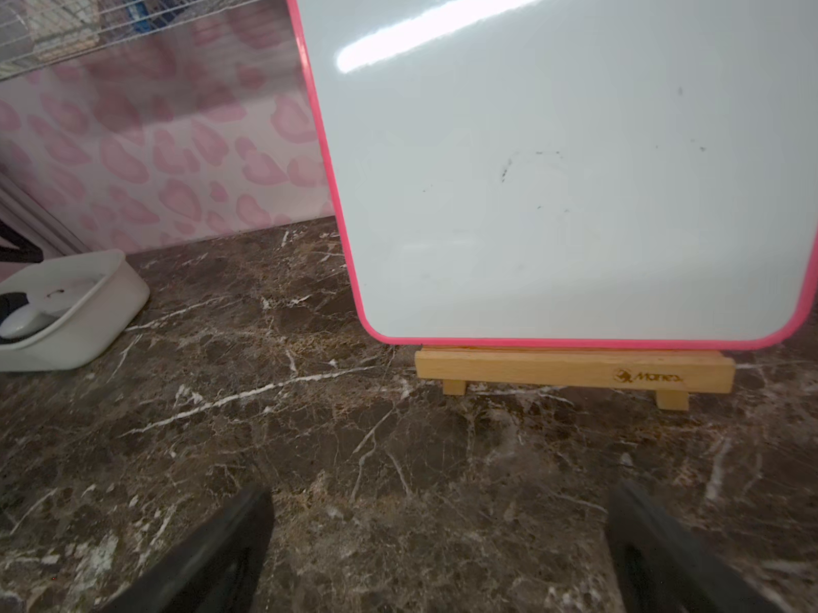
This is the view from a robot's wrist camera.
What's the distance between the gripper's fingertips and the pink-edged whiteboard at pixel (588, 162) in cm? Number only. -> 18.1
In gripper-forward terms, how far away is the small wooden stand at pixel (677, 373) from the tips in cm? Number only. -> 10.2
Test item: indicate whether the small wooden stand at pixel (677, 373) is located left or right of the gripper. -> right
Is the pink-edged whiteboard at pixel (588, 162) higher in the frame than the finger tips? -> yes
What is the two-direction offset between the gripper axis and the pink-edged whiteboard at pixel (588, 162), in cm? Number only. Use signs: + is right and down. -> 8.5, -7.0
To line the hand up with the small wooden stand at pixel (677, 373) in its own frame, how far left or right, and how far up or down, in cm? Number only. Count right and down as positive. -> 14.2, 3.4
